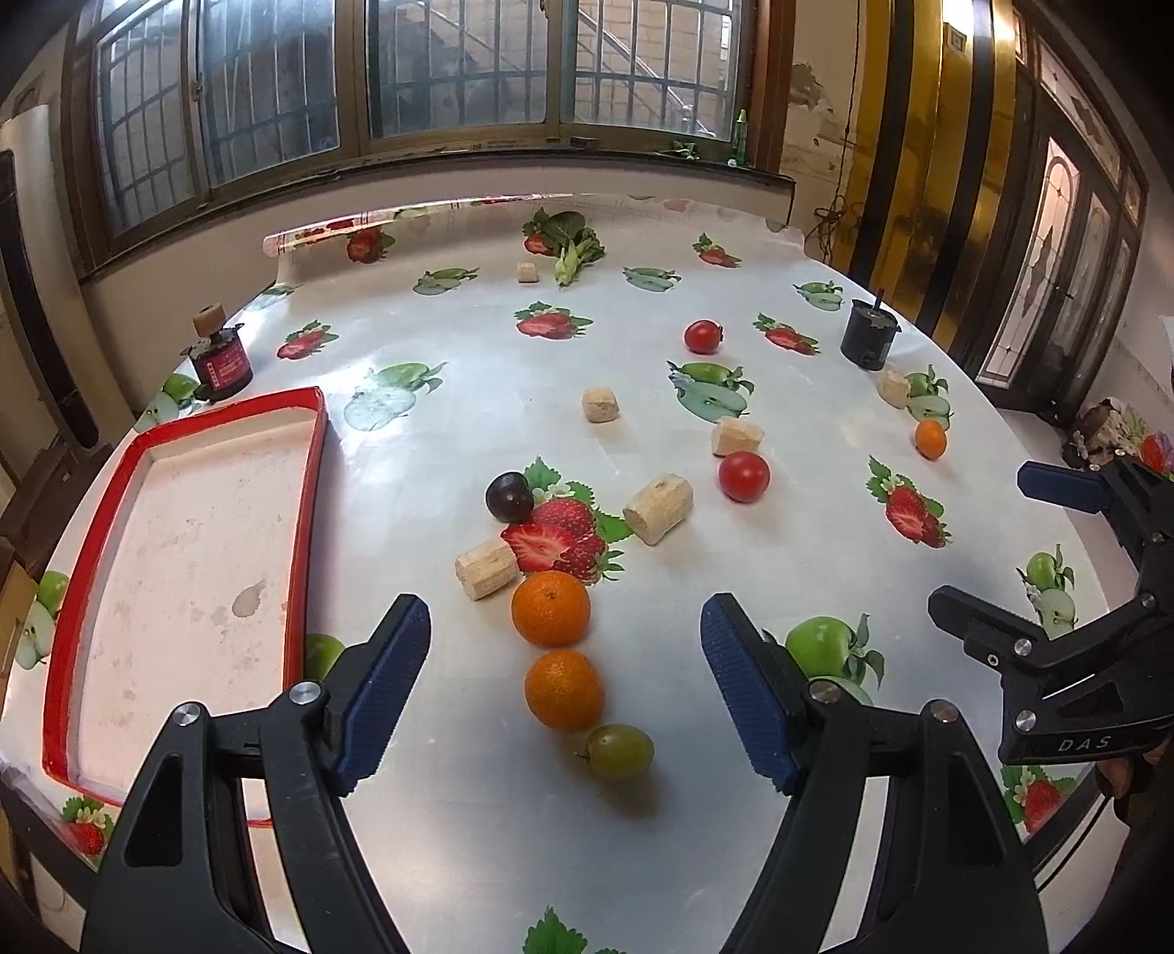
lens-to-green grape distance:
153 mm.
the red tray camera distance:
209 mm.
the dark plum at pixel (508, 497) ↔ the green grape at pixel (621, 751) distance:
144 mm.
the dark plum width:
27 mm.
